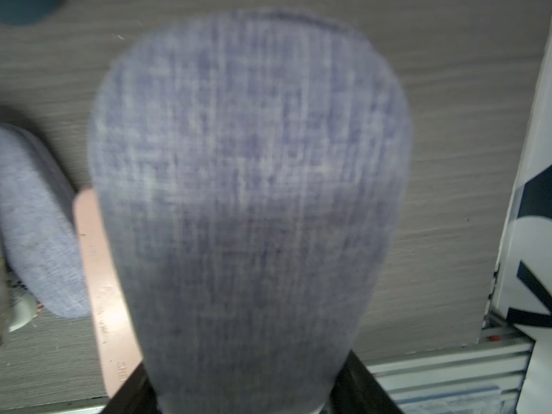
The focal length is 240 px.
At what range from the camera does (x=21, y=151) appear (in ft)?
0.520

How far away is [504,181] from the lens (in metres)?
0.269

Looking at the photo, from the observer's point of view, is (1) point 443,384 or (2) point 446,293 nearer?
(2) point 446,293

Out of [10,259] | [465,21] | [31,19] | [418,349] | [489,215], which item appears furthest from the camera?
[418,349]

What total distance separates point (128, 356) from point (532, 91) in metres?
0.414

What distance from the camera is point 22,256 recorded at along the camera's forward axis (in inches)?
6.76

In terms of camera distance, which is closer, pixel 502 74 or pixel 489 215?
pixel 502 74

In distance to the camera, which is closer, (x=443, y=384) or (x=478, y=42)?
(x=478, y=42)

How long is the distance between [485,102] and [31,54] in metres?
0.389

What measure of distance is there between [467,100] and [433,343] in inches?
10.16

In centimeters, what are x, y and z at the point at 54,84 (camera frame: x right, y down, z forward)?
(-17.8, -9.2, 17.4)

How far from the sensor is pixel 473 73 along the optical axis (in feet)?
0.769

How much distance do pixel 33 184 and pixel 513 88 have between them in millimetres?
417

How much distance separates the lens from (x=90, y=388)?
0.252 meters

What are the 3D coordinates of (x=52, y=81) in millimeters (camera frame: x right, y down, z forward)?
(-179, -94, 174)

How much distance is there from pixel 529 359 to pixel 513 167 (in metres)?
0.248

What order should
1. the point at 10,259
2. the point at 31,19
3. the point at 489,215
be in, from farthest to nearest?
the point at 489,215 > the point at 10,259 > the point at 31,19

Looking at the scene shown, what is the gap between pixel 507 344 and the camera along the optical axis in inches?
13.11

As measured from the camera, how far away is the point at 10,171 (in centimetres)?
15.8

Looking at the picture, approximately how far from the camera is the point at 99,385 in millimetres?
253

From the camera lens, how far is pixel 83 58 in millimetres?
174

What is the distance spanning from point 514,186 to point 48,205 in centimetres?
43.3

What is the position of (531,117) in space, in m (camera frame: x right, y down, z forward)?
(0.239, -0.079, 0.255)
